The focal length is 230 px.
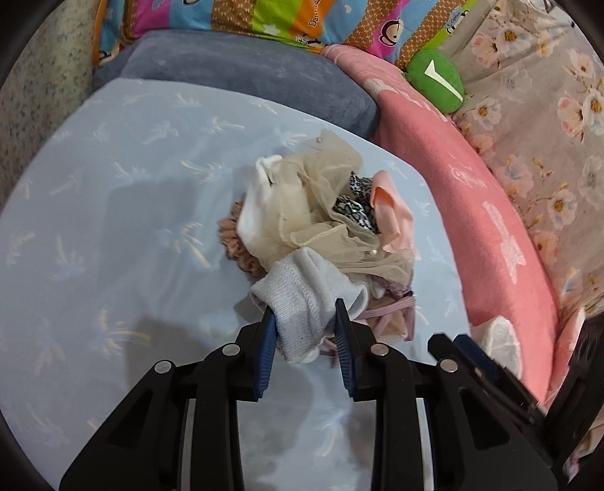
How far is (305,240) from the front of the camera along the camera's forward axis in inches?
5.72

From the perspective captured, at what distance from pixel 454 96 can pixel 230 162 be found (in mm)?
1200

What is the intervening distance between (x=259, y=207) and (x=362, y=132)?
0.61 meters

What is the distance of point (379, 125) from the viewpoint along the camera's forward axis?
620 millimetres

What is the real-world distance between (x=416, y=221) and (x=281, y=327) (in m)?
0.30

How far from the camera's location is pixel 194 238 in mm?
178

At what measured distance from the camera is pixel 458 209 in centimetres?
43.5

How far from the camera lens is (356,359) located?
0.07m

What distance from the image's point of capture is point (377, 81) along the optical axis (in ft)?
1.91

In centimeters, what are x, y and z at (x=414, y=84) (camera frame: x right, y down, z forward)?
(52.3, -79.0, 83.8)

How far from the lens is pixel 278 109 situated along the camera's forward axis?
31.9 centimetres

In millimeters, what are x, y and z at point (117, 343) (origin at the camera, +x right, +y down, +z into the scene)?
(-137, 69, 115)

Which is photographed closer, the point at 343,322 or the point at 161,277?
the point at 343,322

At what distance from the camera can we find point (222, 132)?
24.9 cm

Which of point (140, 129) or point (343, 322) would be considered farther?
point (140, 129)

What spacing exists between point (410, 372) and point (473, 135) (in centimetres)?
126.8

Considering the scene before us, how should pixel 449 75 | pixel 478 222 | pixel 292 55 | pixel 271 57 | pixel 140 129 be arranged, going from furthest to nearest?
pixel 449 75 > pixel 292 55 > pixel 271 57 > pixel 478 222 > pixel 140 129

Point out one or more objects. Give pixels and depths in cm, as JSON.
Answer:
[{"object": "light blue table", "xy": [113, 234], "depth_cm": 14.5}, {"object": "brown scrunchie", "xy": [234, 246], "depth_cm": 17.9}, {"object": "leopard-print scrunchie", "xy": [355, 211], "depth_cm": 17.1}, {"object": "pale grey sock", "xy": [305, 295], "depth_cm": 11.3}]
